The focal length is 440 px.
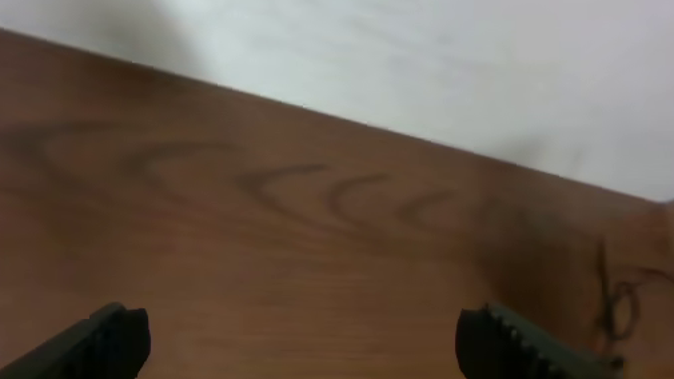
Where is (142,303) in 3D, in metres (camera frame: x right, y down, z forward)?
(-0.156, 0.091, 0.339)

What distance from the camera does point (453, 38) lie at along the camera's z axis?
1.312 feet

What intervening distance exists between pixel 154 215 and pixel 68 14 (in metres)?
0.180

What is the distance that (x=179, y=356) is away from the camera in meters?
0.342

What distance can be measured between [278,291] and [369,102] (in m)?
0.231

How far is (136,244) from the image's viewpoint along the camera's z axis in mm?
350

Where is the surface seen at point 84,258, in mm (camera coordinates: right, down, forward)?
(-197, 54, 326)

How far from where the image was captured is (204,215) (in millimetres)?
391

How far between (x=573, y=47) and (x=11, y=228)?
0.510 meters

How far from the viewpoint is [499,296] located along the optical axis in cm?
57.2

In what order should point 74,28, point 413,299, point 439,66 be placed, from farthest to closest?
point 413,299, point 439,66, point 74,28

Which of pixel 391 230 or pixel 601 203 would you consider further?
pixel 601 203

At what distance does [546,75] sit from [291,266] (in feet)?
1.088

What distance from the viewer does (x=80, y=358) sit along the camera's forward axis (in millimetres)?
72

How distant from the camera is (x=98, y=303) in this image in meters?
0.321

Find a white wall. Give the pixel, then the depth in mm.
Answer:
(437, 27), 385 mm

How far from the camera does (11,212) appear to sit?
307 mm

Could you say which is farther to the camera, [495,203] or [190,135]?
[495,203]
